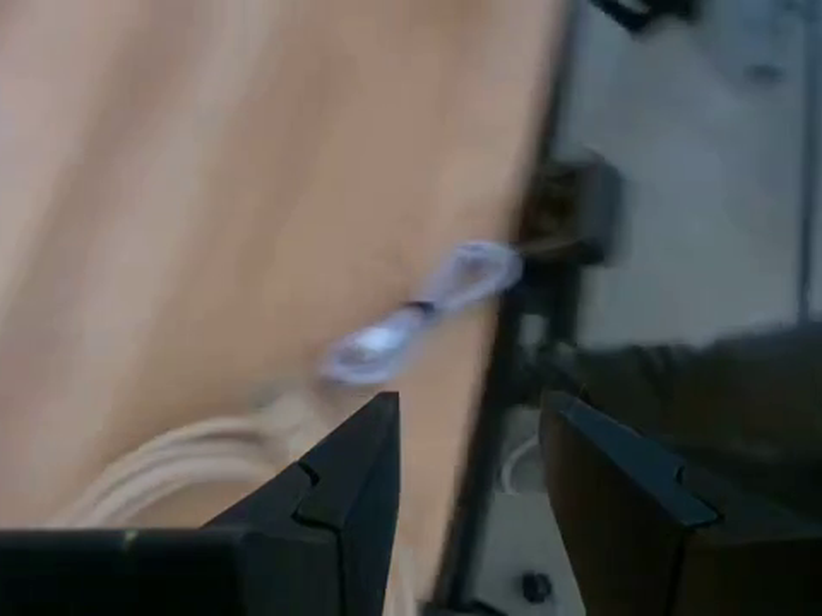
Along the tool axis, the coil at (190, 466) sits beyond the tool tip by 7.1 cm.
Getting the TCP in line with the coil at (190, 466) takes 9.2 cm left and 6.4 cm down.
